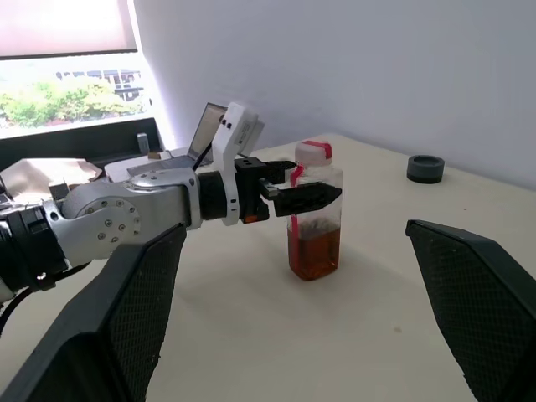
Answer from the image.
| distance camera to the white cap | 31 centimetres |
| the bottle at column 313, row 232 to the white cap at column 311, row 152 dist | 9 centimetres |
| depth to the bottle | 35 centimetres |
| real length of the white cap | 4 centimetres |
